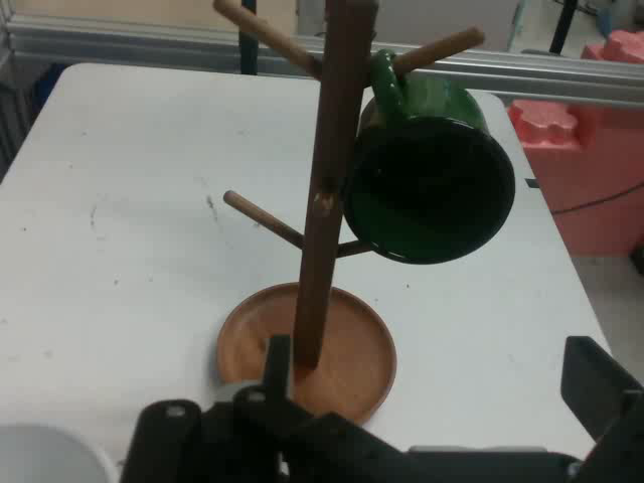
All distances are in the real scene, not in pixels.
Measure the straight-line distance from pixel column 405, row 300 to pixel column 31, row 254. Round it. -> ~35 centimeters
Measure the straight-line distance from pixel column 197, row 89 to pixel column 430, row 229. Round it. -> ~55 centimeters
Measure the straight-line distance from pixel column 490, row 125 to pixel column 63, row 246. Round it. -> ~55 centimeters
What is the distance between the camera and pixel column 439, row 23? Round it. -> ~122 centimeters
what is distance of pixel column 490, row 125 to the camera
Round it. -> ~82 centimeters
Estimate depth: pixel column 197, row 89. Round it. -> ~82 centimeters
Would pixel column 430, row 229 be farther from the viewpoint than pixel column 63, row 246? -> No
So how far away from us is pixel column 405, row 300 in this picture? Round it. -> ~58 centimeters
